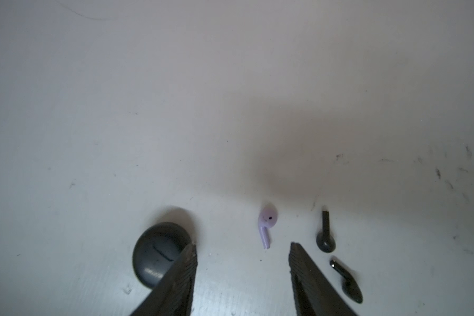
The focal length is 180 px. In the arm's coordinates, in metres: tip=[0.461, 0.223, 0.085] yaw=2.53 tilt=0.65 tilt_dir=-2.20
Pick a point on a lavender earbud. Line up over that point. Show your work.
Lavender earbud: pixel (267, 221)
Going straight down, the gripper lands at: (239, 226)
Gap right in the picture: about 0.025 m
Gap up in the picture: about 0.004 m
Picture right, in the arm's axes = (cos(yaw), sin(yaw)) = (cos(2.53), sin(2.53)) = (-0.819, 0.574)
Picture up, in the arm's axes = (-sin(yaw), cos(yaw)) = (-0.574, -0.819)
Move = gap right * picture right + gap up * picture up = 0.025 * (-0.819, 0.574) + 0.004 * (-0.574, -0.819) = (-0.023, 0.011) m
Goal = tip + move = (0.461, 0.223) + (-0.023, 0.011) = (0.438, 0.234) m
Length of the move = sqrt((-0.023)^2 + 0.011^2) = 0.025 m
Lined up to begin with (within 0.02 m)? 0.025 >= 0.02, so no
